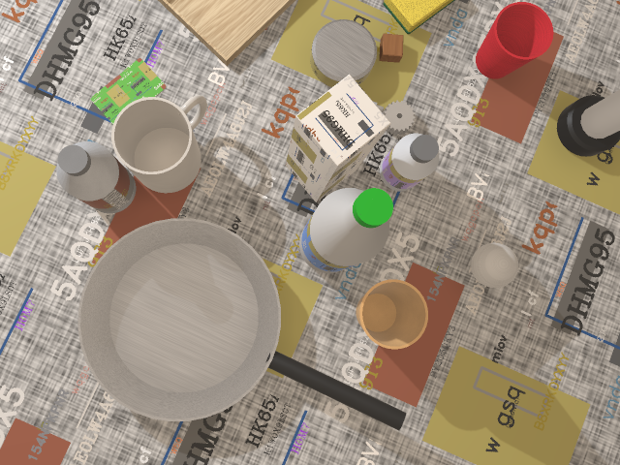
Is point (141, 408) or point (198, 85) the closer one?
point (141, 408)

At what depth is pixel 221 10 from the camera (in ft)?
2.586

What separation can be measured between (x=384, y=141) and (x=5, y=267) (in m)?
0.513

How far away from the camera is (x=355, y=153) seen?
579 mm

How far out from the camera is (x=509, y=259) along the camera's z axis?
0.729m

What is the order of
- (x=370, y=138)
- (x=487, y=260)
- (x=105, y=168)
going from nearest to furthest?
(x=370, y=138) < (x=105, y=168) < (x=487, y=260)

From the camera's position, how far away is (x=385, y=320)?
2.486ft

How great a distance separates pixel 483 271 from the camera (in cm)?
73.4

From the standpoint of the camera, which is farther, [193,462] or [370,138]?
[193,462]

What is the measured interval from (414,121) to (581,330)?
35.0 centimetres

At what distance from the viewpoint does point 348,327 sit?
0.756 meters

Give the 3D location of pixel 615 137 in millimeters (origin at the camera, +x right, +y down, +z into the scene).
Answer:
(397, -124, 782)

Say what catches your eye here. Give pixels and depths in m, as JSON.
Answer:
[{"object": "can", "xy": [343, 52], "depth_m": 0.763}, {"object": "block", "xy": [391, 47], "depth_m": 0.784}, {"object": "gear", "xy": [399, 117], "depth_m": 0.788}, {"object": "bottle", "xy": [95, 177], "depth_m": 0.622}]

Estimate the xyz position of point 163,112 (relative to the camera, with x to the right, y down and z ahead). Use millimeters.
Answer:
(-176, -144, 701)

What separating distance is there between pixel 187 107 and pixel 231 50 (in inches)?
5.96

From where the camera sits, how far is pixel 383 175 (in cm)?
77.1

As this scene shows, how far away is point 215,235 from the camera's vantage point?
2.381 ft

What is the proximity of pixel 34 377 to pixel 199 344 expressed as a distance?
20.6 cm
